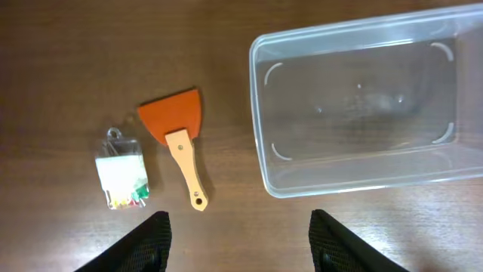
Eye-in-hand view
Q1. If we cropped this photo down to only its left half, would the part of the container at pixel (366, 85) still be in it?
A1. no

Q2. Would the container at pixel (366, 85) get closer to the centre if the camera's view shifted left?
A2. no

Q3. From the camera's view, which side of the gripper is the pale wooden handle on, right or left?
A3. left

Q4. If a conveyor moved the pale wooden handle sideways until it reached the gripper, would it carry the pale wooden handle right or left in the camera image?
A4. right

